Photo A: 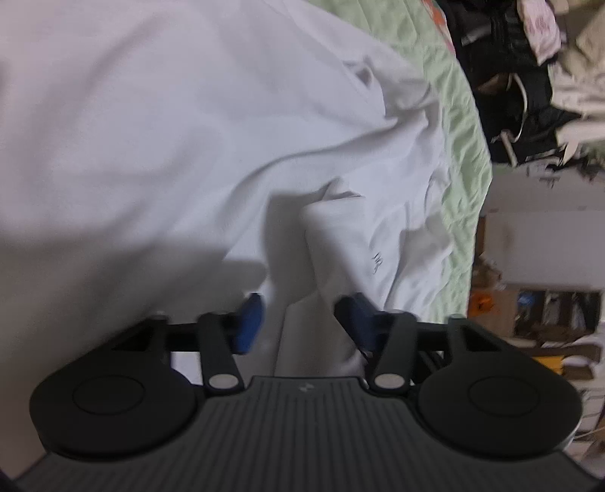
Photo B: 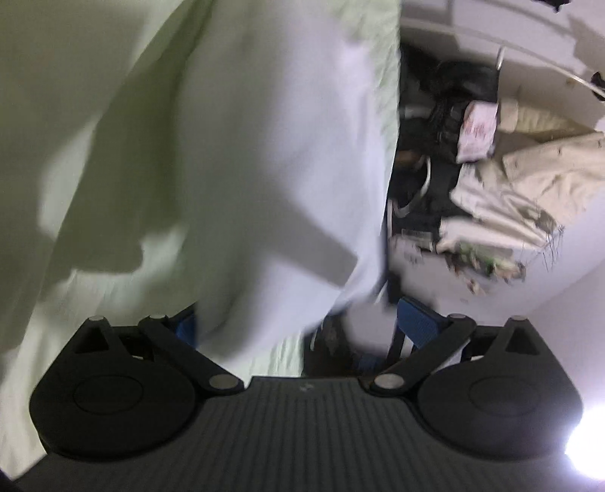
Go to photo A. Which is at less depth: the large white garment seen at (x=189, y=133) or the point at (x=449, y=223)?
The large white garment seen at (x=189, y=133)
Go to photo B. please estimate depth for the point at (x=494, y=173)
Around 107.3 centimeters
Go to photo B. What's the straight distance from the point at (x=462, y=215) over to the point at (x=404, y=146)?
Around 45.7 centimeters
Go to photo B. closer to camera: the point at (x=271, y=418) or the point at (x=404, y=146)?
The point at (x=271, y=418)
